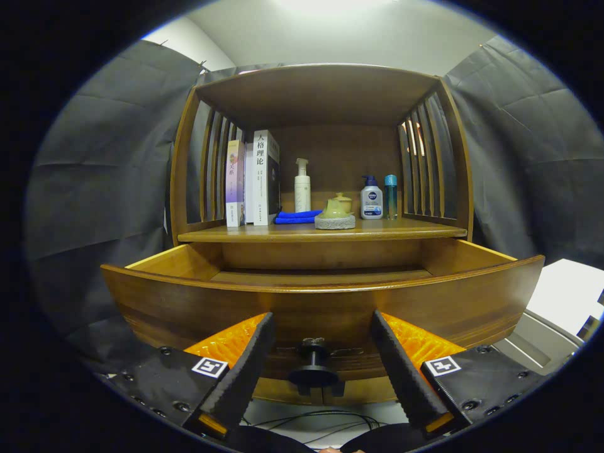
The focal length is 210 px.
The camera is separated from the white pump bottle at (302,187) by 0.55m.
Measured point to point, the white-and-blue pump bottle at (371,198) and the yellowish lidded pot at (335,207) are 0.22m apart.
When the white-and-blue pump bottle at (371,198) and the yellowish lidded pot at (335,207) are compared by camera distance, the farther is the white-and-blue pump bottle.
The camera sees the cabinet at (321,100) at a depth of 0.45m.
